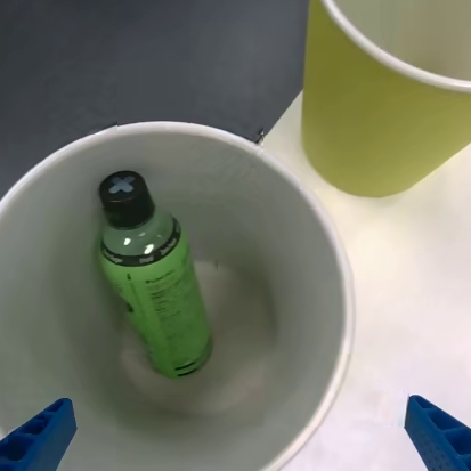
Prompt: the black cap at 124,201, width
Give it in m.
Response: 0.03m

